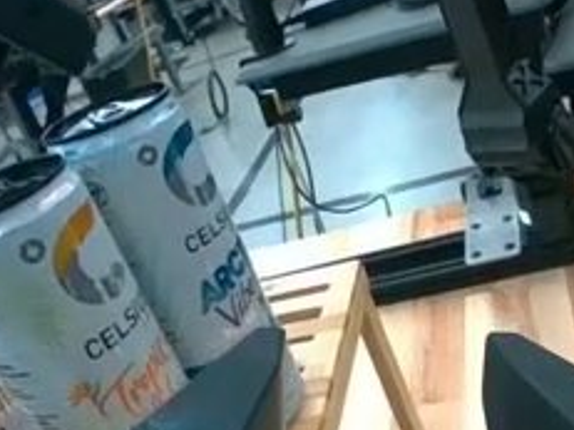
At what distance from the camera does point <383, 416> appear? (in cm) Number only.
60.7
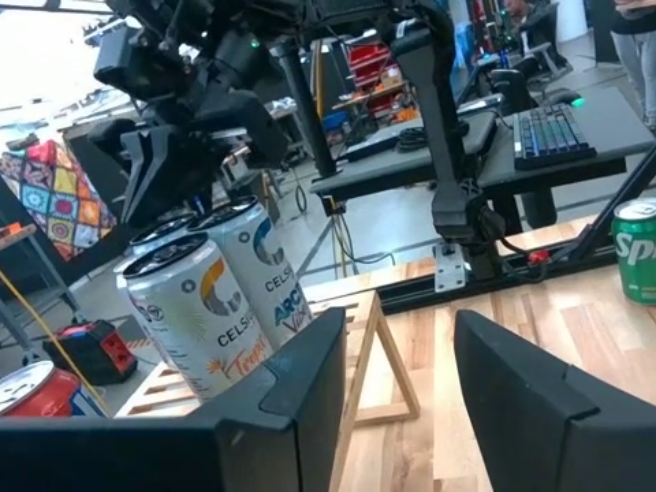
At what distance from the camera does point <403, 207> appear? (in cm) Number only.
356.6
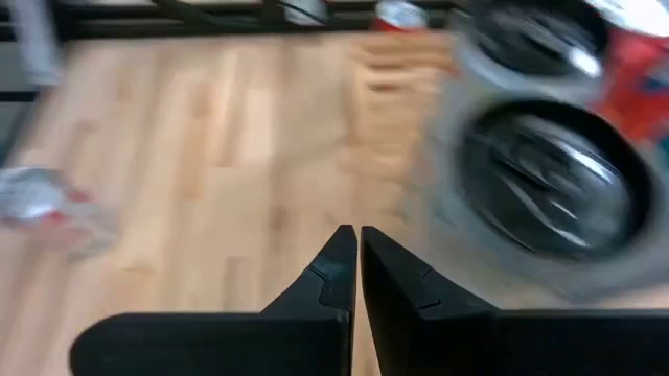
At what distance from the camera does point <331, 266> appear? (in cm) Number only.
7.5
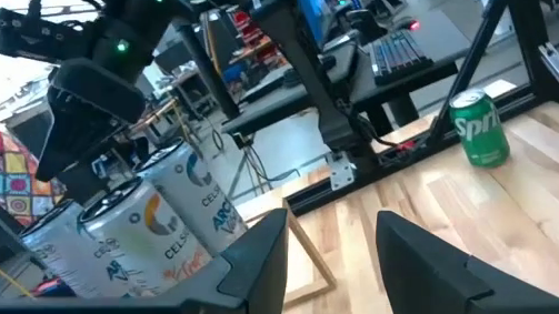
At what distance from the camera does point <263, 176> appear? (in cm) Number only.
148.5
